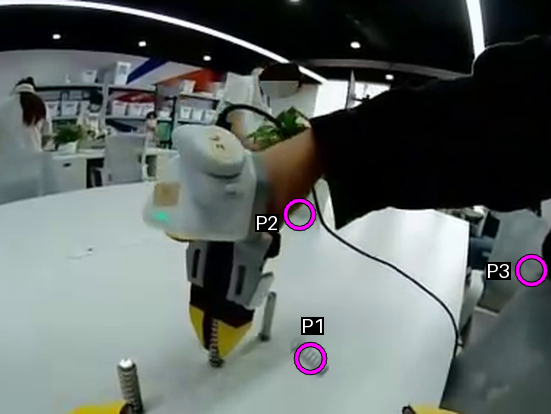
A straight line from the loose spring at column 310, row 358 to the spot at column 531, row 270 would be 47.8 in long.
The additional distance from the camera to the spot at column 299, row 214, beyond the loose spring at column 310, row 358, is 25.8 in.
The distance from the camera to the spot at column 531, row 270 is 36.5 in.
